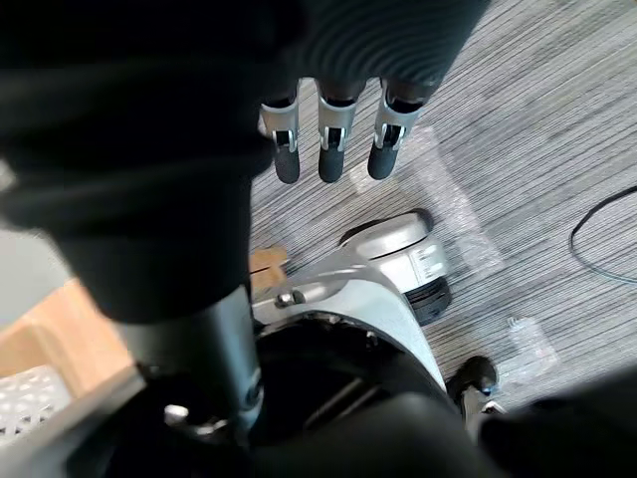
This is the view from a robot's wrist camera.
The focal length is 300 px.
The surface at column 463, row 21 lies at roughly six centimetres from the camera.
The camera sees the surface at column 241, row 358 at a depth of eight centimetres.
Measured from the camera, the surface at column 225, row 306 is seven centimetres away.
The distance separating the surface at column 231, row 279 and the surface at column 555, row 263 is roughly seventy-four centimetres.
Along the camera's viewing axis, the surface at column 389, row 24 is six centimetres out.
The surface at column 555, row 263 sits sixty centimetres from the camera.
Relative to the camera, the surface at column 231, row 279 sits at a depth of seven centimetres.
